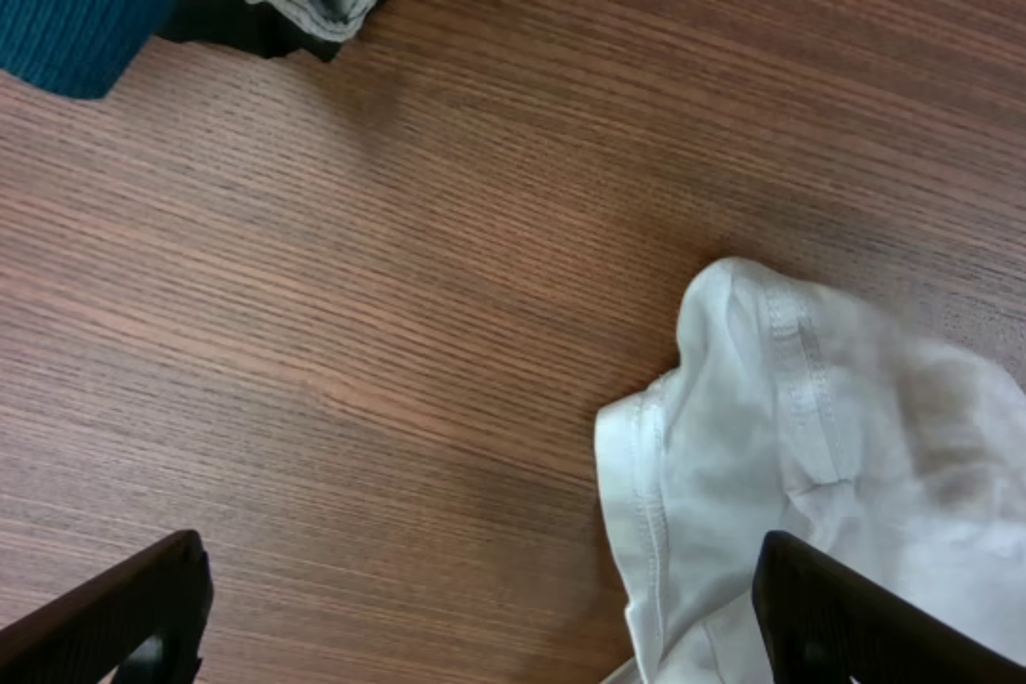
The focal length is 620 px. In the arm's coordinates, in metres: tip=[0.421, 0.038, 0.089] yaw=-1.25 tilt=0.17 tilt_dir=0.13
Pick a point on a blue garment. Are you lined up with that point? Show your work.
Blue garment: at (65, 44)
Going straight down, the gripper lands at: (474, 359)
Offset right in the picture ≈ -0.056 m
Offset up in the picture ≈ 0.075 m
Picture right, in the arm's axes = (cos(yaw), sin(yaw)) = (cos(-1.25), sin(-1.25)) = (0.315, -0.949)
Picture up, in the arm's axes = (-sin(yaw), cos(yaw)) = (0.949, 0.315)
Move = offset right × picture right + offset up × picture up = -0.056 × (0.315, -0.949) + 0.075 × (0.949, 0.315) = (0.054, 0.077) m
New position = tip + move = (0.421, 0.038) + (0.054, 0.077) = (0.475, 0.115) m
Length of the move = √(0.054² + 0.077²) = 0.094 m
Lined up (within 0.02 m)? 0.094 ≥ 0.02, so no
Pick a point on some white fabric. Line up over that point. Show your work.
White fabric: at (793, 407)
Going straight down, the gripper lands at: (474, 359)
Offset right in the picture ≈ 0.088 m
Offset up in the picture ≈ -0.005 m
Picture right, in the arm's axes = (cos(yaw), sin(yaw)) = (cos(-1.25), sin(-1.25)) = (0.315, -0.949)
Picture up, in the arm's axes = (-sin(yaw), cos(yaw)) = (0.949, 0.315)
Move = offset right × picture right + offset up × picture up = 0.088 × (0.315, -0.949) + (-0.005) × (0.949, 0.315) = (0.023, -0.085) m
New position = tip + move = (0.421, 0.038) + (0.023, -0.085) = (0.444, -0.047) m
Length of the move = √(0.023² + (-0.085)²) = 0.088 m
Lined up already (within 0.02 m)? 0.088 ≥ 0.02, so no
